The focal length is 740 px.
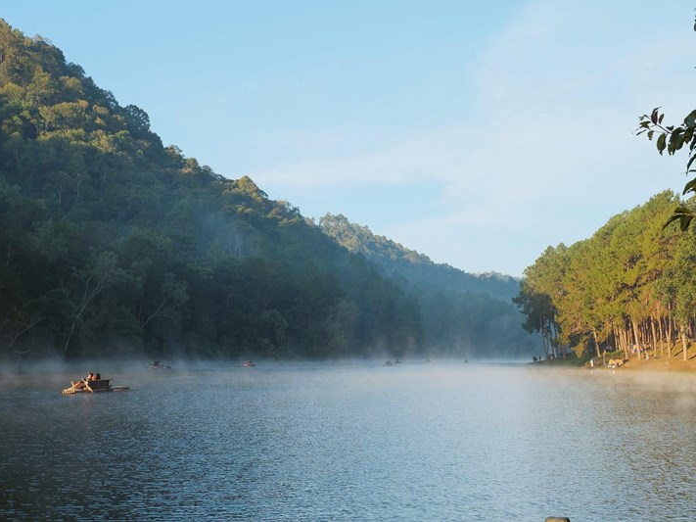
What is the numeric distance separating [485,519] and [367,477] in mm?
6956

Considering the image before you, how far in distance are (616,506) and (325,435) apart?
19258 millimetres

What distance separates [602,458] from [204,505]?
17327 mm

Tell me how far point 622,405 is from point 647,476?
28846 millimetres

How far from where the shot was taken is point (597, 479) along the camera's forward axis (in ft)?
87.0

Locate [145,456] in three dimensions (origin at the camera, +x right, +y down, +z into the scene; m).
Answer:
(-8.59, 8.29, 31.10)

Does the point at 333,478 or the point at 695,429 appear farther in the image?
the point at 695,429

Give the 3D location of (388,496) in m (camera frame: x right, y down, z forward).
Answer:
(1.29, 7.59, 23.84)

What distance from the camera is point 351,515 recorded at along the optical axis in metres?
21.1

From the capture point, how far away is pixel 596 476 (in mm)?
27062

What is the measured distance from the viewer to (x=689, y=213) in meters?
9.80

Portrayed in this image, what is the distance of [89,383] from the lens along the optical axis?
213 ft

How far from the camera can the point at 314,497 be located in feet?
77.9

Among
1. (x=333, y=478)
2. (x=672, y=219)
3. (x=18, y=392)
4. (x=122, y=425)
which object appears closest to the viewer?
(x=672, y=219)

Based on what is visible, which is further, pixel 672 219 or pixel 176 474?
pixel 176 474

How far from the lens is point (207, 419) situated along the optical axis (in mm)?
46171

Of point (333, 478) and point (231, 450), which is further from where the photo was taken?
point (231, 450)

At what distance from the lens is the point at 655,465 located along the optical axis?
28.9 m

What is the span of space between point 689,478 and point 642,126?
783 inches

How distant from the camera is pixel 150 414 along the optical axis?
158 ft

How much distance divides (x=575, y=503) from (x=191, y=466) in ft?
47.8

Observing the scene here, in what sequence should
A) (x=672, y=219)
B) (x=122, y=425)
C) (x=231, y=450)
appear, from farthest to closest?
(x=122, y=425) > (x=231, y=450) > (x=672, y=219)

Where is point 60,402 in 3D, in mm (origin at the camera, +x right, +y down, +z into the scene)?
(-22074, 10806, 56171)
